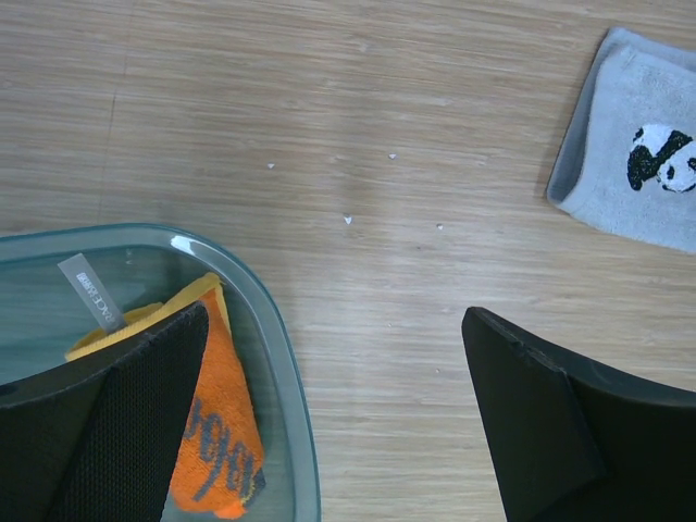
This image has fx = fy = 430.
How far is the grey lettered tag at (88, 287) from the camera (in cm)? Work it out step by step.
Real span ≈ 4.5 cm
Endpoints: (69, 259), (116, 329)
Apparent span = √((116 - 69)² + (329 - 259)²) = 84 px
Distance = focal length × real span / apparent span = 430 × 4.5 / 84 = 23.0 cm
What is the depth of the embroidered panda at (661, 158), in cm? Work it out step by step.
Real span ≈ 4.3 cm
Endpoints: (661, 125), (661, 186)
Apparent span = 186 - 125 = 61 px
Distance = focal length × real span / apparent span = 430 × 4.3 / 61 = 30.3 cm
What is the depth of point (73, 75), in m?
0.26
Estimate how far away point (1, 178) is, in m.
0.27
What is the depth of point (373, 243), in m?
0.30
